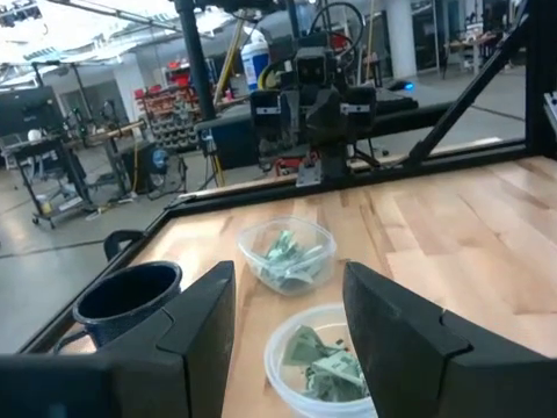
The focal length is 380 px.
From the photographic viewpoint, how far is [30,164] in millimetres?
3268

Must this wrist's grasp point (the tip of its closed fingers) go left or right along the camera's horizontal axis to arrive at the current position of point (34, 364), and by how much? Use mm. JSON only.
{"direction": "left", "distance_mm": 26}

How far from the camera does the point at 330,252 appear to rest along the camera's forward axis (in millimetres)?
385

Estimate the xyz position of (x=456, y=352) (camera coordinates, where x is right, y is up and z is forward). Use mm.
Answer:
(28, -23, 60)

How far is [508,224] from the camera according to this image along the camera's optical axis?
14.82 inches

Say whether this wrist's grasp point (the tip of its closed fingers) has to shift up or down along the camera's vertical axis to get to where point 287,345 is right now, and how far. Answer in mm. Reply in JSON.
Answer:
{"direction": "down", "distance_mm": 75}

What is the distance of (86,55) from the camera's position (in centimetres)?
381.3

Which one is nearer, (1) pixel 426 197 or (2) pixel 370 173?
(1) pixel 426 197

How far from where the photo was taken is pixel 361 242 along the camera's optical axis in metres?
0.405

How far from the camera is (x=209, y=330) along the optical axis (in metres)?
0.071

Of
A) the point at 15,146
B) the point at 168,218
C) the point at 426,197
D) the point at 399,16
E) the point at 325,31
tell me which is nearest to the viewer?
the point at 426,197

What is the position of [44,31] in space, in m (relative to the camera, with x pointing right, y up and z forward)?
(-2.360, 1.786, 3.634)

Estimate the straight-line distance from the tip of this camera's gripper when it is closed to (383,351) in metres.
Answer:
0.036

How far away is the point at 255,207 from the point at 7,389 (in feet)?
1.700

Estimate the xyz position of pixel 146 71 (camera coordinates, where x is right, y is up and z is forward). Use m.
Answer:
(-1.348, 1.403, 3.759)

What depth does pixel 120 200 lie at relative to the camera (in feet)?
11.345

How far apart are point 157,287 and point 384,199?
0.295 metres

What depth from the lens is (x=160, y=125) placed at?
11.303ft

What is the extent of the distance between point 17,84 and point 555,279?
190.26 inches

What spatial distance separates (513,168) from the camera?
1.575 feet

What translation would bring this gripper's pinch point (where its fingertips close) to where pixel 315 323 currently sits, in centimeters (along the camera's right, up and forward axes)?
(2.3, -6.4, 16.9)

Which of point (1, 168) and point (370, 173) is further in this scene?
point (1, 168)

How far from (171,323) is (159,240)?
47.2 centimetres

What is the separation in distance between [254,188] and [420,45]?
3.472 m

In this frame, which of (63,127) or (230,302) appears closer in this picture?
(230,302)

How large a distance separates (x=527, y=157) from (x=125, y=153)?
3411 millimetres

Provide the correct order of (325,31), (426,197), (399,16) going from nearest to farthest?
1. (426,197)
2. (325,31)
3. (399,16)
